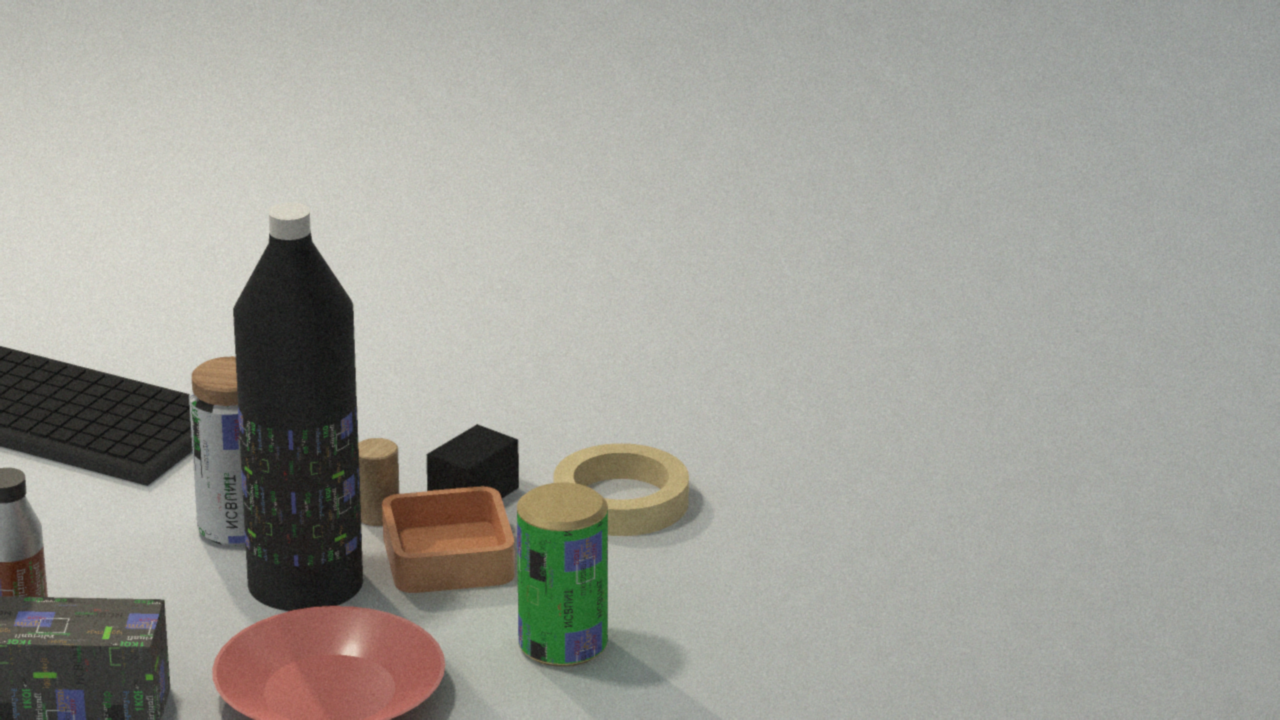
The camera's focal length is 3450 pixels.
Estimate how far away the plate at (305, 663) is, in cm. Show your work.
Actual size ~ 16.6 cm
Edges: (214, 663), (444, 663)
Size in the image = 444 - 214 = 230 px
Distance from the camera = focal length * actual size / size in the image = 3450 * 16.6 / 230 = 249.0 cm
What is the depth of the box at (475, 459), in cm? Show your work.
Actual size ~ 7.7 cm
Edges: (426, 454), (518, 464)
Size in the image = sqrt((518 - 426)**2 + (464 - 454)**2) = 93 px
Distance from the camera = focal length * actual size / size in the image = 3450 * 7.7 / 93 = 285.6 cm
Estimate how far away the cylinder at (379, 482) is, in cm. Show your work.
Actual size ~ 6.9 cm
Edges: (378, 438), (380, 525)
Size in the image = sqrt((380 - 378)**2 + (525 - 438)**2) = 87 px
Distance from the camera = focal length * actual size / size in the image = 3450 * 6.9 / 87 = 273.6 cm
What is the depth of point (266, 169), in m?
3.311
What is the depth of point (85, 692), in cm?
242.3
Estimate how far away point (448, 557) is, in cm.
260.8
